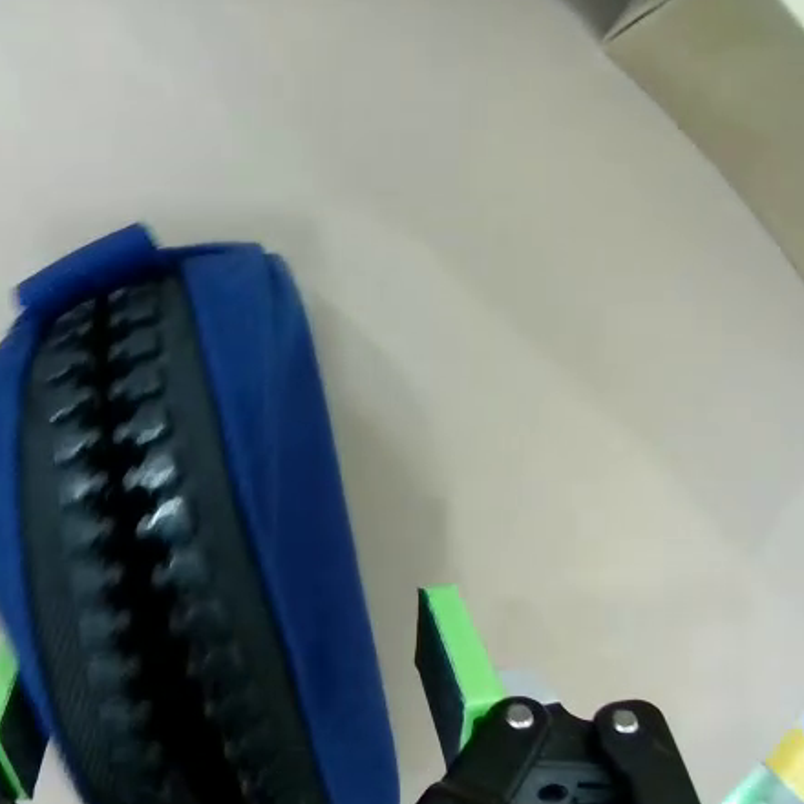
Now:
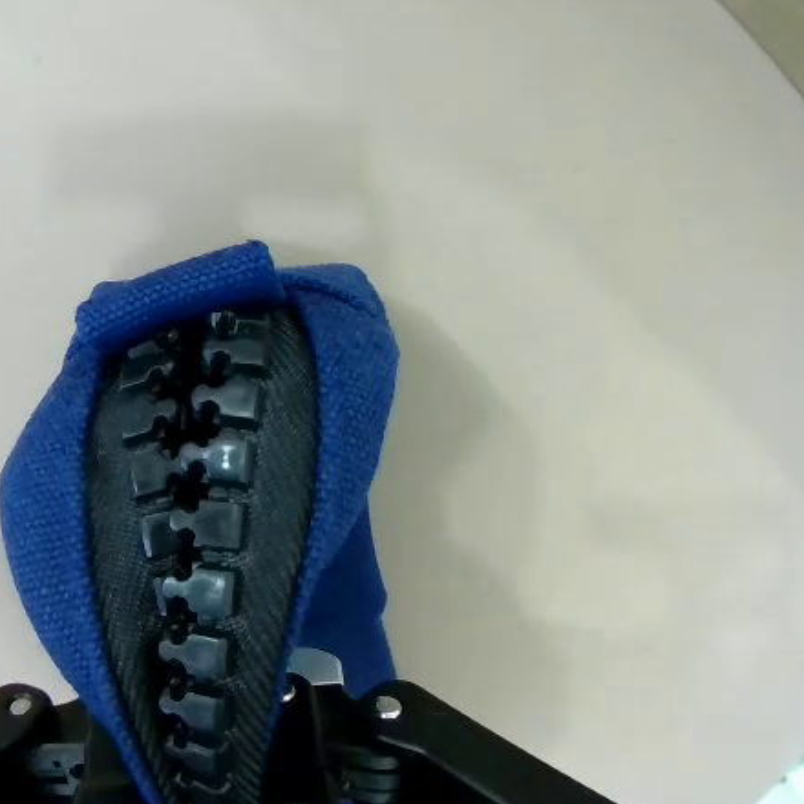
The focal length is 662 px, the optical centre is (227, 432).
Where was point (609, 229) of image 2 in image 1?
[507, 270]
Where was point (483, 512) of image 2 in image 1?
[394, 523]
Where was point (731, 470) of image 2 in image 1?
[635, 491]
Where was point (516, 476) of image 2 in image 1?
[424, 489]
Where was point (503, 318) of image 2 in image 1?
[409, 347]
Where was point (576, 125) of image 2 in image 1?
[478, 179]
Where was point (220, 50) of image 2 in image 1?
[173, 112]
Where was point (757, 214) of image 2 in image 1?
[652, 256]
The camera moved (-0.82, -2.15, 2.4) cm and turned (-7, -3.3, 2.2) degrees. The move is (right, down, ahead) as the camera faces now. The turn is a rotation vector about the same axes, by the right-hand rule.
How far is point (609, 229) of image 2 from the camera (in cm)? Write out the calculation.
In image 1: (507, 270)
Lens distortion: too large to triangulate
Estimated depth ≈ 15.4 cm
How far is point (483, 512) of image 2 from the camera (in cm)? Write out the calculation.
In image 1: (394, 523)
Lens distortion: too large to triangulate
Estimated depth ≈ 18.2 cm
